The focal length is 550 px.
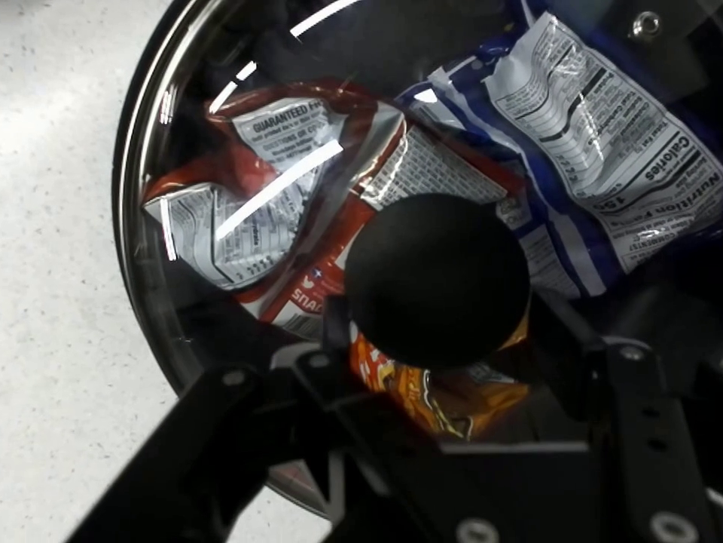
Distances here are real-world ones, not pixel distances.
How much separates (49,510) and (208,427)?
35.5cm

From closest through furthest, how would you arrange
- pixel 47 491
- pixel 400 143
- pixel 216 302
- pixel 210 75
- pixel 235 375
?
1. pixel 235 375
2. pixel 400 143
3. pixel 210 75
4. pixel 216 302
5. pixel 47 491

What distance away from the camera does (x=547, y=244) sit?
0.253 meters

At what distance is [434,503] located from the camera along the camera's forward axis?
0.074m

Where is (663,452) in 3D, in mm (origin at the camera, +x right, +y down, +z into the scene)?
(45, 27, 85)

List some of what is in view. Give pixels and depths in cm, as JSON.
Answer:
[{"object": "knob", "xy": [436, 280], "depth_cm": 15.9}, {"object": "orange bag", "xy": [433, 396], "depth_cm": 23.6}]

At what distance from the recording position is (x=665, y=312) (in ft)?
0.843

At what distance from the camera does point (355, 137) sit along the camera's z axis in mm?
208

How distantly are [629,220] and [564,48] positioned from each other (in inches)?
3.03

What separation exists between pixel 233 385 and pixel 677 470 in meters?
0.078

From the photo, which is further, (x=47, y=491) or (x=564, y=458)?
(x=47, y=491)

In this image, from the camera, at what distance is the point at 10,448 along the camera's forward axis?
360 mm

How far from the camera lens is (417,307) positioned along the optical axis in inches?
6.21

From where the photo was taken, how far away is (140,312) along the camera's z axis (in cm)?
25.2

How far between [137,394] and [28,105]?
0.587ft

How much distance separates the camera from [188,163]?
23.8cm

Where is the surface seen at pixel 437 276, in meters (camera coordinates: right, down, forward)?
(0.022, 0.001, 0.159)

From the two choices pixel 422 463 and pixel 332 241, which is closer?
pixel 422 463
